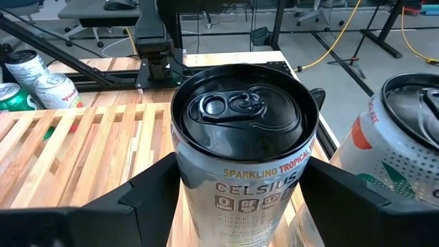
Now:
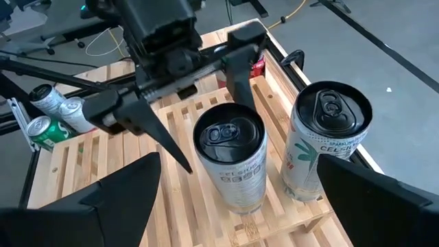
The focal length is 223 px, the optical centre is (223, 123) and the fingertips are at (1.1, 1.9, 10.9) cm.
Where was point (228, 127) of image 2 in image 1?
[243, 98]
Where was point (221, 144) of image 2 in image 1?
[224, 123]
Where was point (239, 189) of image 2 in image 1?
[236, 230]
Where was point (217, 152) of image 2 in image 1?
[214, 138]
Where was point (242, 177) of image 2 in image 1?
[255, 203]
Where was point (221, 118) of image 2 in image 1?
[231, 84]
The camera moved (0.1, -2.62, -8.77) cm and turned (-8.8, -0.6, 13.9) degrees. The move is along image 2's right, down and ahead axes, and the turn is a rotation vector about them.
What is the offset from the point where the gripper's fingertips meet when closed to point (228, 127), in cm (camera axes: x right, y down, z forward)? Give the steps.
Match in image 1: (243, 98)
Lens distortion: small
Corrected for the turn = (243, 98) rotated by (8.8, 0.6, -13.9) degrees = (235, 58)
Disparity in y = 58 - 127 = -69 px
Pixels from centre = 58 - 123 = -65 px
Depth = (focal length * move down - pixels from centre * move ahead) / disparity = (223 * (-2.62) - (-65) * (-8.77)) / (-69) = (-584.26 - 570.05) / (-69) = -1154.31 / (-69) = 16.7 cm
Right of the camera = (x - centre x) * depth / focal length = (228 - 223) * 16.7 / 223 = 0.4 cm
Down from the camera = (y - centre y) * depth / focal length = (127 - 123) * 16.7 / 223 = 0.3 cm
Offset = (right, down, depth) - fingertips = (0.4, 0.3, 16.7) - (1.1, 1.9, 10.9) = (-0.7, -1.6, 5.8) cm
Is that point where the fingertips would close? no
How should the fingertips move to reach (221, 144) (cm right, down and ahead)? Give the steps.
Match in image 1: (224, 123)
Lens distortion: small
Corrected for the turn = (224, 123) rotated by (8.8, 0.6, -13.9) degrees = (222, 88)
Disparity in y = 88 - 144 = -56 px
Pixels from centre = 88 - 123 = -35 px
Depth = (focal length * move down - pixels from centre * move ahead) / disparity = (223 * (-2.62) - (-35) * (-8.77)) / (-56) = (-584.26 - 306.95) / (-56) = -891.21 / (-56) = 15.9 cm
Right of the camera = (x - centre x) * depth / focal length = (221 - 223) * 15.9 / 223 = -0.1 cm
Down from the camera = (y - centre y) * depth / focal length = (144 - 123) * 15.9 / 223 = 1.5 cm
Offset = (right, down, depth) - fingertips = (-0.1, 1.5, 15.9) - (1.1, 1.9, 10.9) = (-1.2, -0.4, 5.0) cm
Is that point where the fingertips would close? no
